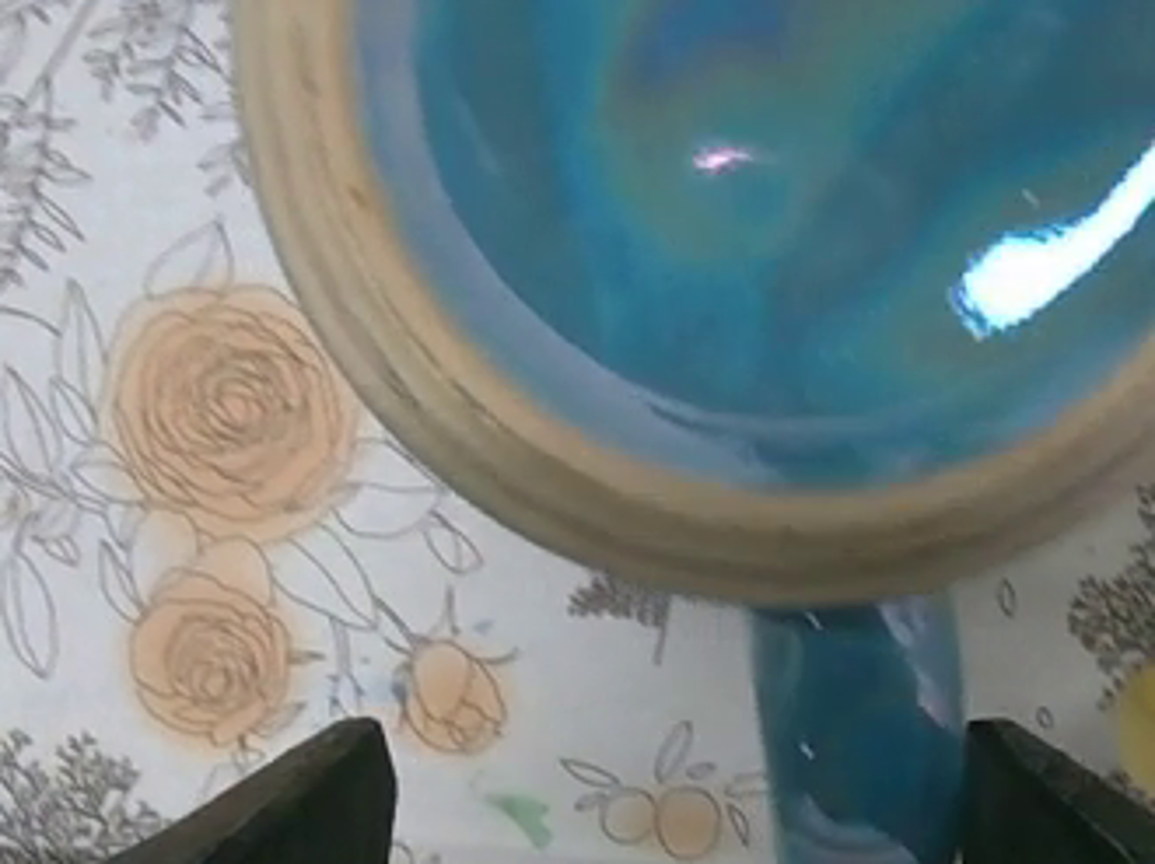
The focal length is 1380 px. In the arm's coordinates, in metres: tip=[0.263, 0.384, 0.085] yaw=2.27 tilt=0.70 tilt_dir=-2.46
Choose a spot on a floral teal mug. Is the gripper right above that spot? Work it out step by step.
Floral teal mug: pixel (799, 138)
Going straight down, the gripper lands at: (662, 623)
Gap right in the picture ≈ 0.010 m
Gap up in the picture ≈ 0.060 m
Picture right, in the arm's axes = (cos(yaw), sin(yaw)) = (cos(2.27), sin(2.27)) = (-0.644, 0.765)
Picture up, in the arm's axes = (-sin(yaw), cos(yaw)) = (-0.765, -0.644)
Move = gap right × picture right + gap up × picture up = 0.010 × (-0.644, 0.765) + 0.060 × (-0.765, -0.644) = (-0.052, -0.031) m
Target = tip + move = (0.263, 0.384) + (-0.052, -0.031) = (0.211, 0.353) m
Distance to move = √((-0.052)² + (-0.031)²) = 0.061 m
Lined up (within 0.02 m)? 0.061 ≥ 0.02, so no
